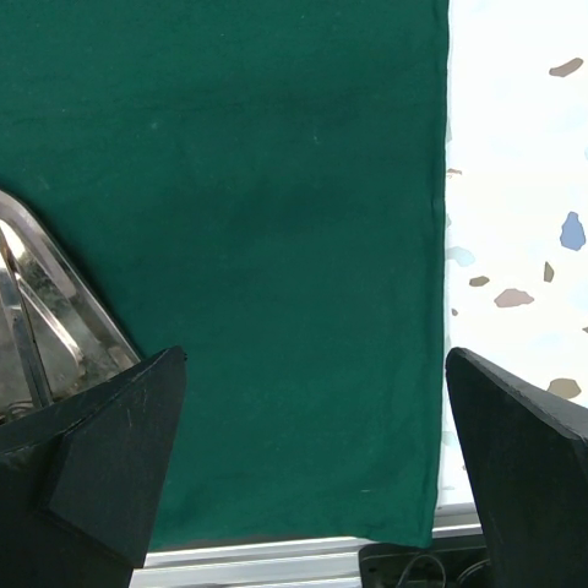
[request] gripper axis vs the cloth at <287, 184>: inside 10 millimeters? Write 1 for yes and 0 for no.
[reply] 0
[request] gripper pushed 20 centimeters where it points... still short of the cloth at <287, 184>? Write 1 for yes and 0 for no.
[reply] 0
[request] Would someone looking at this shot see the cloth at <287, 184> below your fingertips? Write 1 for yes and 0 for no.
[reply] 0
